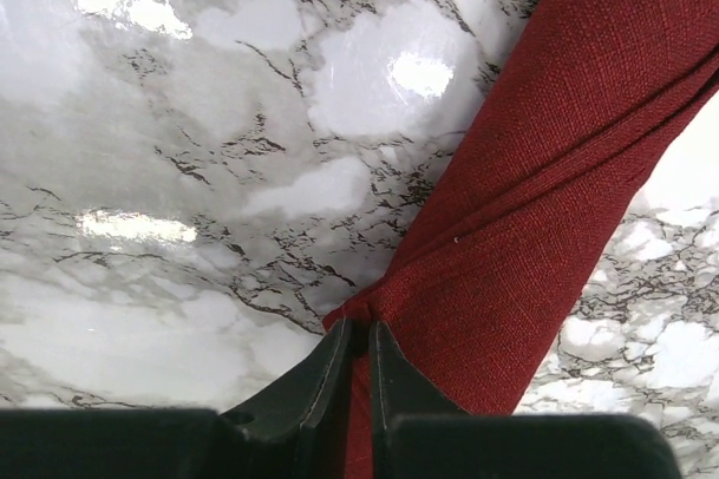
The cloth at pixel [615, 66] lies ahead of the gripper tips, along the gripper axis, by 1.9 inches.
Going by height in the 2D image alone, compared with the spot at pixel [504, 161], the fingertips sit lower.
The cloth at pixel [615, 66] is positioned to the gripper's right.
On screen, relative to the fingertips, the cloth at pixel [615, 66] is higher.
